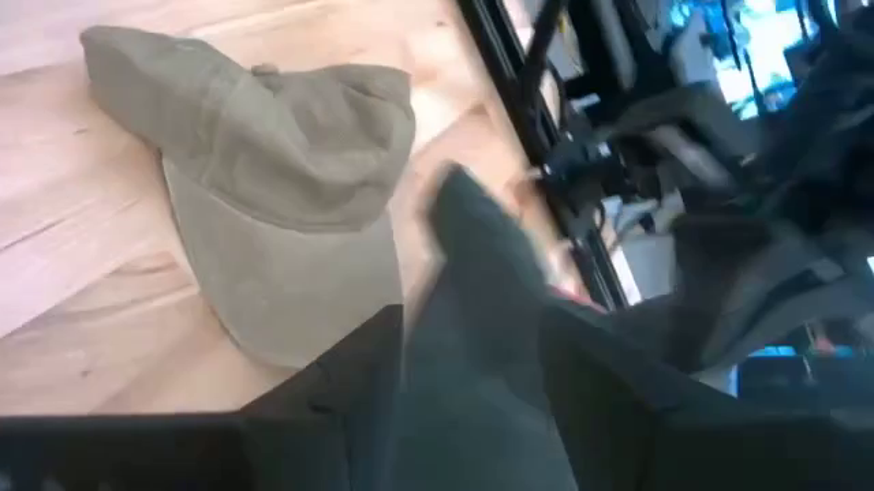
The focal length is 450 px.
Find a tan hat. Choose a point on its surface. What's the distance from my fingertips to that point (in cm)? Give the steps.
Where the fingertips would meet: pixel (477, 323), depth ≈ 10.9 cm
Tan hat: pixel (273, 177), depth ≈ 21.6 cm
Forward = object depth - fingertip depth = 21.6 - 10.9 = 10.7 cm
Right of the fingertips ≈ -8.9 cm
Down from the fingertips ≈ -5.3 cm
Distance = √(forward² + right² + down²) = √(10.7² + (-8.9)² + (-5.3)²) = 14.9 cm
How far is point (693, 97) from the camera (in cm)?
18.5
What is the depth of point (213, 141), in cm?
20.5
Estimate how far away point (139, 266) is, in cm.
21.6
